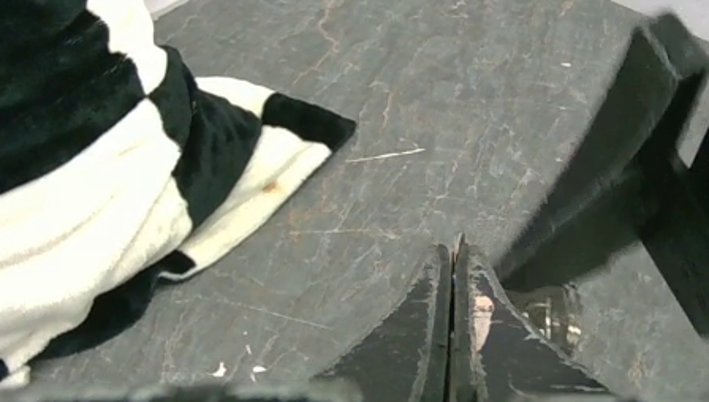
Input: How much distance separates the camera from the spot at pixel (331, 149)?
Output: Depth: 601 mm.
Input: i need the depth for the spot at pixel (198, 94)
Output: The camera is 534 mm from the spot at pixel (198, 94).
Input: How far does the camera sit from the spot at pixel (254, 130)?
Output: Roughly 590 mm.
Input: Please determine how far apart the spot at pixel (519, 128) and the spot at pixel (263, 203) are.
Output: Somewhere around 243 mm.
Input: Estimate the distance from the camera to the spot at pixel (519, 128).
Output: 623 mm or so.
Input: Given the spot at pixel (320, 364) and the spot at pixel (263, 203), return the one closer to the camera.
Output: The spot at pixel (320, 364), I think.
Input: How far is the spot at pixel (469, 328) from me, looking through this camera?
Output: Around 99 mm.
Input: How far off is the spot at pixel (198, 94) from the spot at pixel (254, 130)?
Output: Around 68 mm, point to point.
